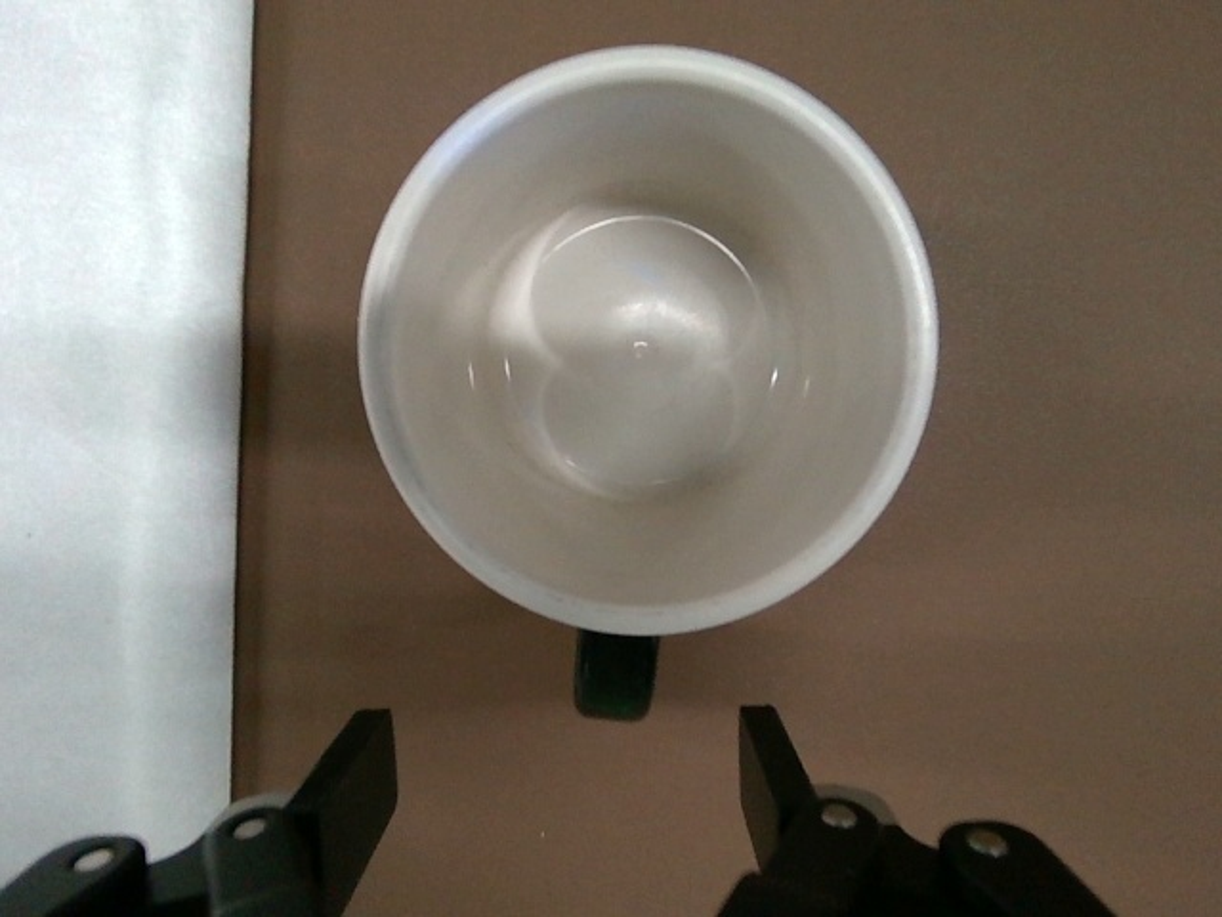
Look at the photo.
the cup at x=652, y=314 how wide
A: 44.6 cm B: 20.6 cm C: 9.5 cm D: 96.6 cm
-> C: 9.5 cm
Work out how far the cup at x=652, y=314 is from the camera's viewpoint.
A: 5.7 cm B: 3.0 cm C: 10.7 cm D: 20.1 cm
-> D: 20.1 cm
